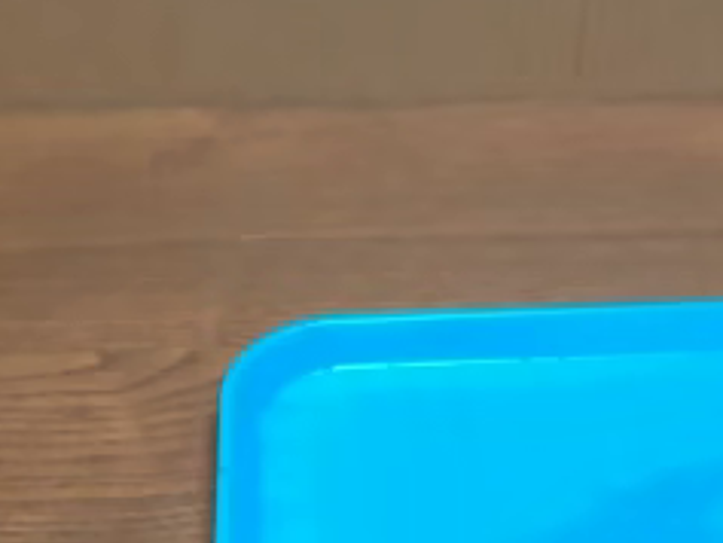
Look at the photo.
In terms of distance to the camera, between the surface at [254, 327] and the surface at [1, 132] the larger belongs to the surface at [1, 132].
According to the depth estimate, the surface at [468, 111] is twenty-four inches from the camera.
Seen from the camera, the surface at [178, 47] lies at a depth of twenty-three inches.
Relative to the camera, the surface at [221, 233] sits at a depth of nineteen inches.
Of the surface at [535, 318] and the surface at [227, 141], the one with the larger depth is the surface at [227, 141].
